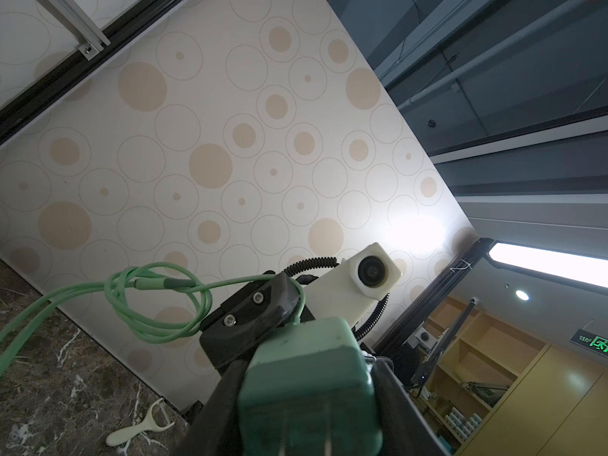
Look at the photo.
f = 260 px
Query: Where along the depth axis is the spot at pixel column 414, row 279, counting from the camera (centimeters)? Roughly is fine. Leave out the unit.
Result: 80
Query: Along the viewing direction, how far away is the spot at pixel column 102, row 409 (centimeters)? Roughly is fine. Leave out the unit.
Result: 47
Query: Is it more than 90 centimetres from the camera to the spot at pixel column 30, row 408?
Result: no
